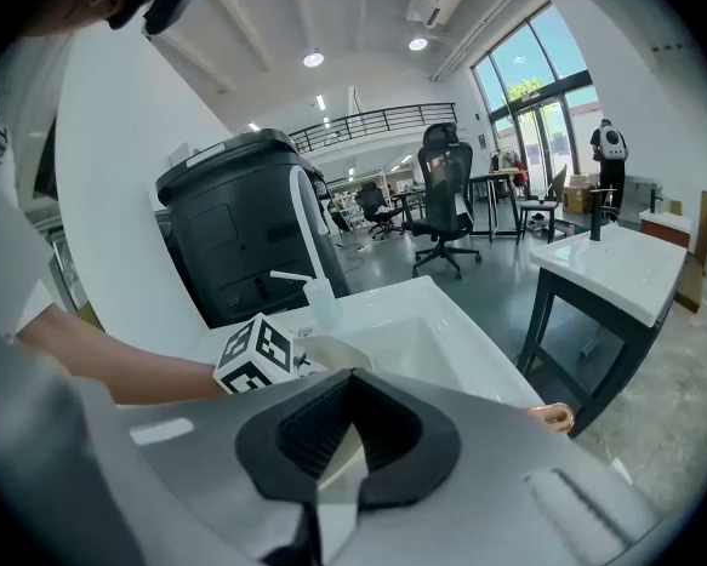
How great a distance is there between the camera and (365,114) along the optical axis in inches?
158.30

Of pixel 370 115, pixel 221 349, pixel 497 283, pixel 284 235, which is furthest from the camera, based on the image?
pixel 370 115

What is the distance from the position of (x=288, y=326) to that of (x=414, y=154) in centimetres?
641.0

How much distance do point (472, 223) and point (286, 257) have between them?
1.416m

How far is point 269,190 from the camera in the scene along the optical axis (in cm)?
49.9

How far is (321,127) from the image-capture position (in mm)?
4254

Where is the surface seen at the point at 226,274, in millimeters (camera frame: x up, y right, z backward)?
(27, -421, -534)

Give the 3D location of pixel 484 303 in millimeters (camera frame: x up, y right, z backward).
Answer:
(-135, 840, -1028)

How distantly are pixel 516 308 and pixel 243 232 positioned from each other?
1.423 m

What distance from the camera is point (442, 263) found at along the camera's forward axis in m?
1.664

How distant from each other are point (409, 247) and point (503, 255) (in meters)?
1.143

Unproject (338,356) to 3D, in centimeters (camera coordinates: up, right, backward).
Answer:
(-14.2, -2.8, -33.6)

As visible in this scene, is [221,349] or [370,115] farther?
[370,115]

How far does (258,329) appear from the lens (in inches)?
6.96

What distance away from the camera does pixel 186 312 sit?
45.8 centimetres

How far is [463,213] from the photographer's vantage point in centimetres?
122.4

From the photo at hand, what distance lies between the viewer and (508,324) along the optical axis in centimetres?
82.5

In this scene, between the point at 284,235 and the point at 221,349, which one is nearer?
the point at 221,349

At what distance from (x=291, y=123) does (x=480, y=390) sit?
6488 millimetres

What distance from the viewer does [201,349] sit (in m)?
0.429

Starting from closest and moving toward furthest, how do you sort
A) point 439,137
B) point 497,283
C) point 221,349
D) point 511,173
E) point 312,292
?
point 312,292 → point 221,349 → point 439,137 → point 497,283 → point 511,173

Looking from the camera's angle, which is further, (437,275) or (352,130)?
(352,130)

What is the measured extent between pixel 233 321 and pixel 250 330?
0.535 m
